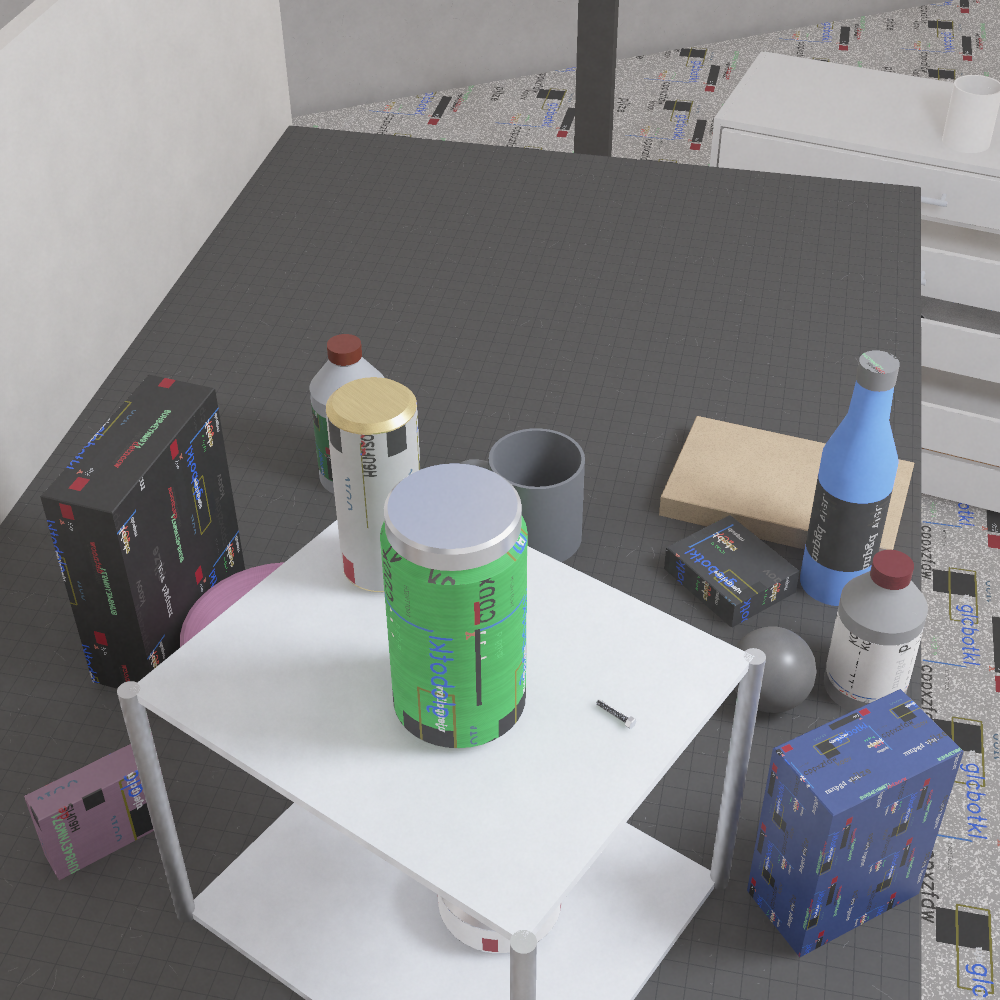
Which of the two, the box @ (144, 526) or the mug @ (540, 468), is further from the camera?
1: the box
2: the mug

2

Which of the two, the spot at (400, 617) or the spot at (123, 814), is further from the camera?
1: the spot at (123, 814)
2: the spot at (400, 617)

1

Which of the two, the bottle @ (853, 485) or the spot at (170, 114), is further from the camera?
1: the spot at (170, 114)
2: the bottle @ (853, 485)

1

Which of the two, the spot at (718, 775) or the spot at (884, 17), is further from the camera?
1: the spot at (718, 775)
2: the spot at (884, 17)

2

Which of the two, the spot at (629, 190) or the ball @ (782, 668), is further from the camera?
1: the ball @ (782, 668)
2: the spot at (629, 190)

2

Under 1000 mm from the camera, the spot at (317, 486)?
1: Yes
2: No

2

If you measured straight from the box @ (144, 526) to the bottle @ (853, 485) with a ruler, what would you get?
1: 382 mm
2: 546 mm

2

